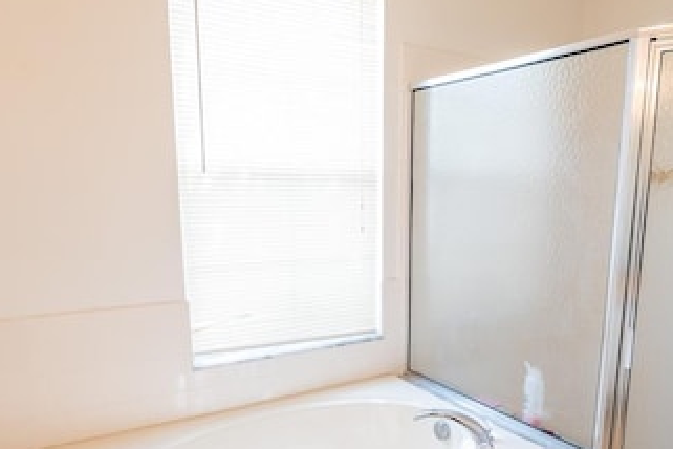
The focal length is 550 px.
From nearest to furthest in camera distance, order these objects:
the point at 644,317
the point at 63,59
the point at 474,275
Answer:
the point at 644,317 → the point at 63,59 → the point at 474,275

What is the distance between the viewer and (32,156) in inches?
68.7

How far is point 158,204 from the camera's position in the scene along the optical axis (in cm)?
190

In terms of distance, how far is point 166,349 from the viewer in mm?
1940

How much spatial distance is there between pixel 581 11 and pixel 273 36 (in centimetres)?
155

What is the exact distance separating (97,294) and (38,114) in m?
0.55

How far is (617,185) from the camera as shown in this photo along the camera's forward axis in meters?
1.56

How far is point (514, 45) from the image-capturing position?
98.5 inches

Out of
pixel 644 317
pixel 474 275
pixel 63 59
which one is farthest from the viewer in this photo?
pixel 474 275

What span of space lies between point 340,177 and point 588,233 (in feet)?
3.21

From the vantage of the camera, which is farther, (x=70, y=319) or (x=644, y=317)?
(x=70, y=319)

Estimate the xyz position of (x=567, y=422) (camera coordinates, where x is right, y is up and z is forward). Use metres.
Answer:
(0.78, -0.67, 1.70)

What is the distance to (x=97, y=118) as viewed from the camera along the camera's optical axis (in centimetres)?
182

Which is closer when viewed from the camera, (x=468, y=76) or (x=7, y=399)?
(x=7, y=399)

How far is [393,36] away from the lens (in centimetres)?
225

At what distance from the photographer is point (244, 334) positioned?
6.92ft

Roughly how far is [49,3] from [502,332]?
175 cm

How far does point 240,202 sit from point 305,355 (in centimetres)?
65

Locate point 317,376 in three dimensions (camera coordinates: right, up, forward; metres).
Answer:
(-0.07, -0.63, 2.22)

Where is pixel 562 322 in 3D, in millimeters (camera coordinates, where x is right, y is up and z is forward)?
(760, -327, 1734)

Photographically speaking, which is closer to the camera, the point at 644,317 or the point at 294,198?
the point at 644,317

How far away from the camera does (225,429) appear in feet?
6.35

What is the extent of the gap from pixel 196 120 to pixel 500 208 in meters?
1.09
